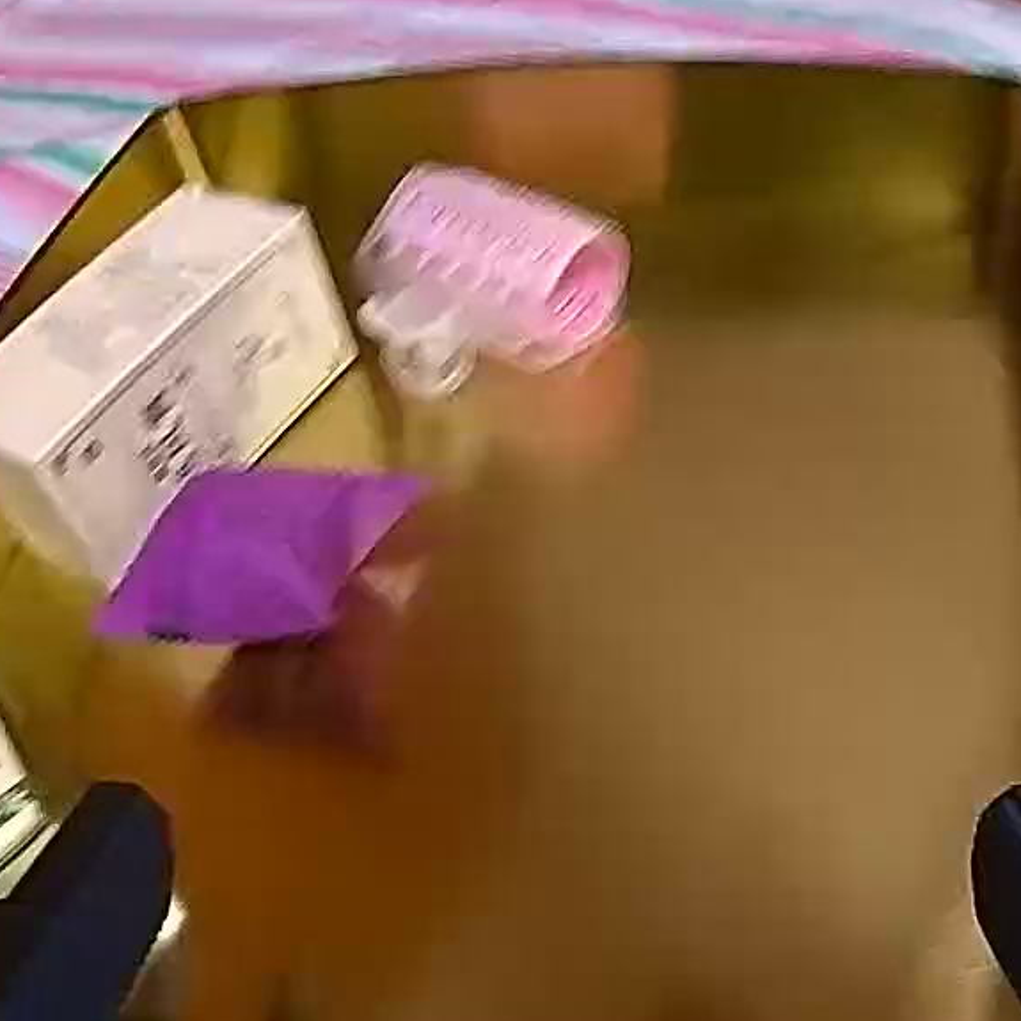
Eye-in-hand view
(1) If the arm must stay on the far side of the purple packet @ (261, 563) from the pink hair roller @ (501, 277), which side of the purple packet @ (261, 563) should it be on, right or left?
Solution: Left.
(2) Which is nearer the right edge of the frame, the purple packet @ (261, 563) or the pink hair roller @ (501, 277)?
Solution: The pink hair roller.
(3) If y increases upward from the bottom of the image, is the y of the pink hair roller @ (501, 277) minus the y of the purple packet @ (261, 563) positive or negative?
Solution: Positive.
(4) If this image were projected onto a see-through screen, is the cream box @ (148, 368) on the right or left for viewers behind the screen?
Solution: Right.
